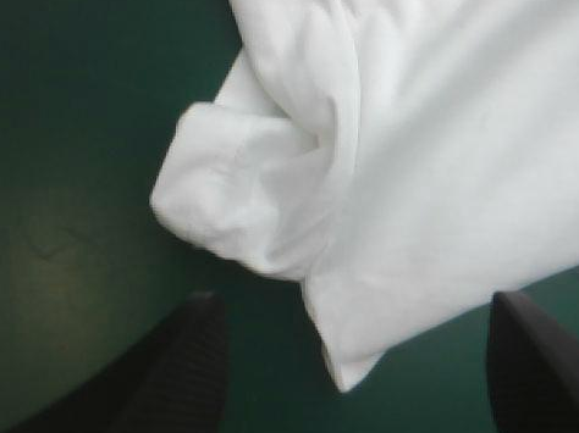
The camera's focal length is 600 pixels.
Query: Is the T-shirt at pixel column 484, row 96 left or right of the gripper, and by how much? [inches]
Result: Right by 2.1 in.
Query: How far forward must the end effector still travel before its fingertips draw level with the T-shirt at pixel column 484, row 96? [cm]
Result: 14.9 cm.
